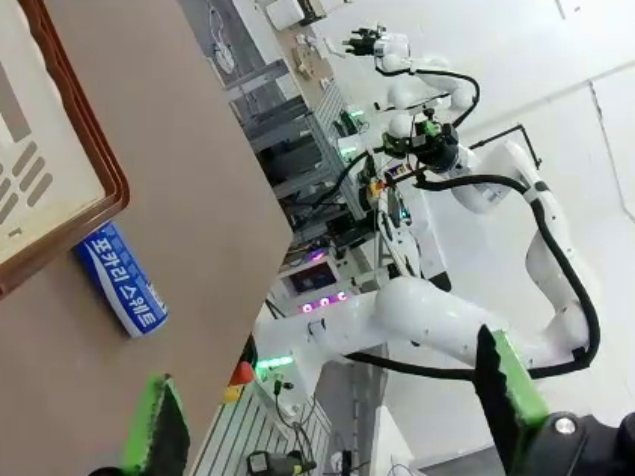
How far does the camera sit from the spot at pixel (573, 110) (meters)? 3.993 m
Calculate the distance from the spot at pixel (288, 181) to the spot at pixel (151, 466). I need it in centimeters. 275.3 cm
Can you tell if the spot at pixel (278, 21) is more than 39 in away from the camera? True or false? true
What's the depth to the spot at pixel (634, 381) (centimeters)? 288.9 cm
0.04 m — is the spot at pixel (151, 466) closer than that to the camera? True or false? false
